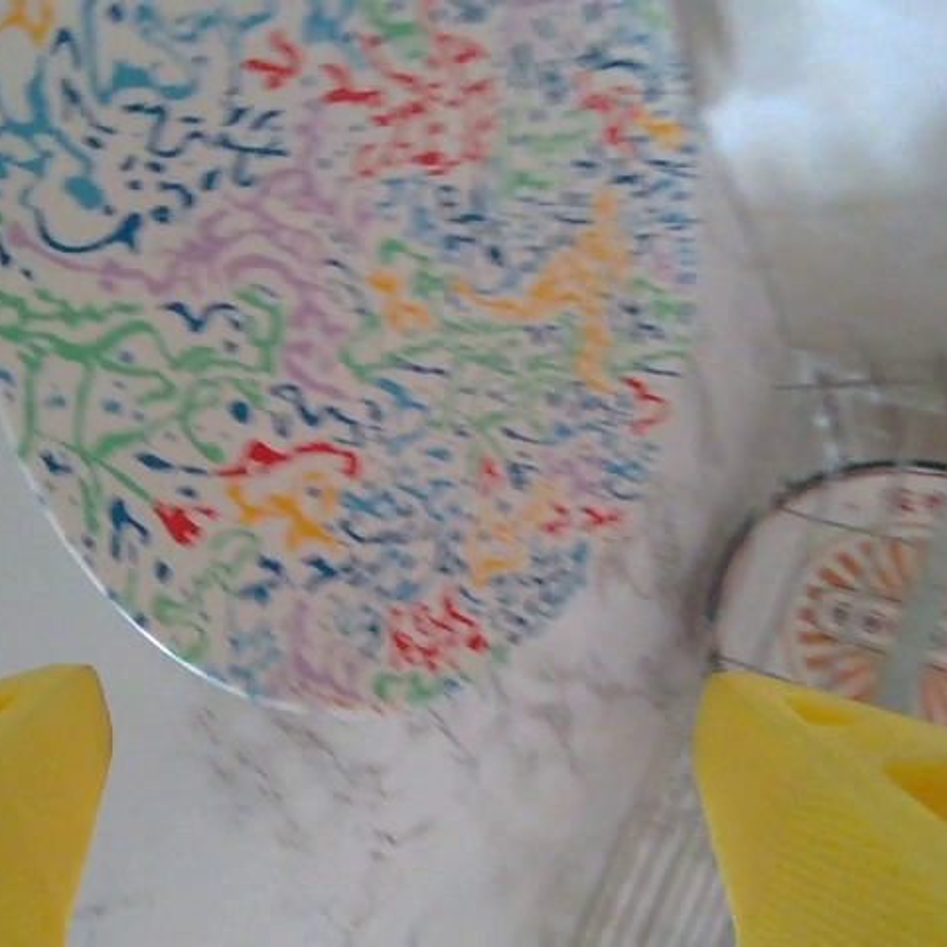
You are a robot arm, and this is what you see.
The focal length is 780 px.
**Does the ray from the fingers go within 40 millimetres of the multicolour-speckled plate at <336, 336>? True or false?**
True

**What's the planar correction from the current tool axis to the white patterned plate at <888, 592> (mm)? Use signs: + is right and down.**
229, 156

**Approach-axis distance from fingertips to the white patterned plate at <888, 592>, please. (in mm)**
222

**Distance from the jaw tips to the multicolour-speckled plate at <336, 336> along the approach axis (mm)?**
120

